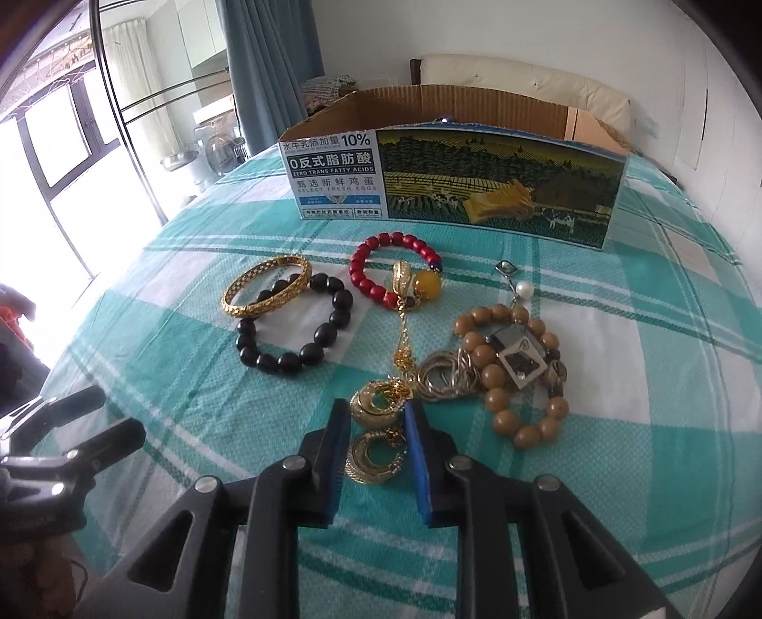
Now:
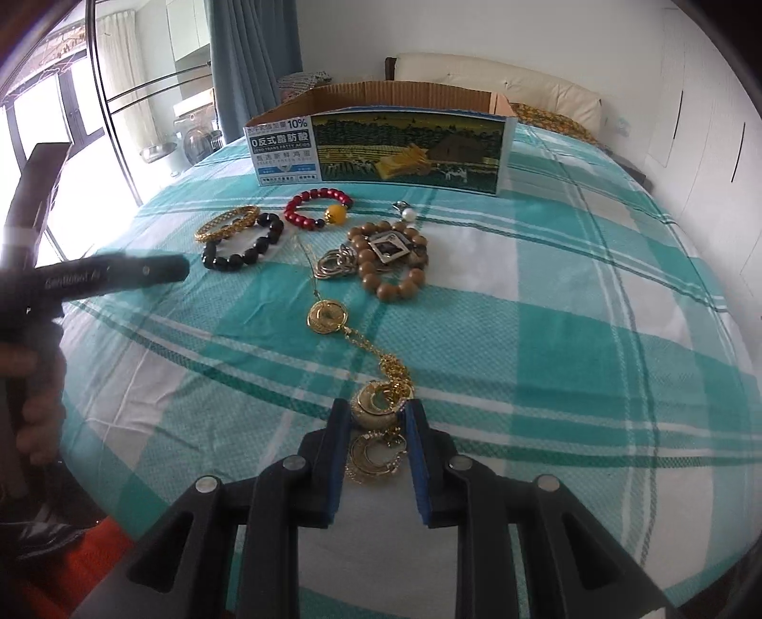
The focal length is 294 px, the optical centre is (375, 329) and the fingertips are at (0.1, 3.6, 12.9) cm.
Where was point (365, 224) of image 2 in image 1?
[476, 309]
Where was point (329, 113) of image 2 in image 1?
[402, 128]
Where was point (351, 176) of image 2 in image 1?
[429, 215]
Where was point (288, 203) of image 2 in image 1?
[352, 256]
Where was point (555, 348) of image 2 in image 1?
[676, 480]
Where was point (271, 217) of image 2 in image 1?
[332, 283]
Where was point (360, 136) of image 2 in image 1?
[446, 164]
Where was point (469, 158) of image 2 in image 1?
[581, 205]
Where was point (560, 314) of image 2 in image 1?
[682, 432]
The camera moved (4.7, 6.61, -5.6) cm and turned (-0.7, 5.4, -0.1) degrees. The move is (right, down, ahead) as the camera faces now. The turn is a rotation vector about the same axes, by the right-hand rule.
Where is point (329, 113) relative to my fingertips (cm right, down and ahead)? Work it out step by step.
Match in image 1: (402, 128)
Lens distortion: too large to triangulate
Depth: about 21.7 cm
Right of the camera: about -4.3 cm
Down from the camera: about -20.2 cm
Offset = (right, down, depth) - fingertips = (-4.3, -20.2, 21.7) - (0.1, 3.6, 12.9) = (-4.4, -23.8, 8.8) cm
Would the fingertips close on that exact spot? no
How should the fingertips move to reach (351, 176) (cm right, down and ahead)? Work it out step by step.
Match in image 1: (429, 215)
Lens distortion: too large to triangulate
Depth: about 27.4 cm
Right of the camera: about -2.5 cm
Down from the camera: about -15.9 cm
Offset = (right, down, depth) - fingertips = (-2.5, -15.9, 27.4) - (0.1, 3.6, 12.9) = (-2.6, -19.5, 14.5) cm
Would the fingertips close on that exact spot? no
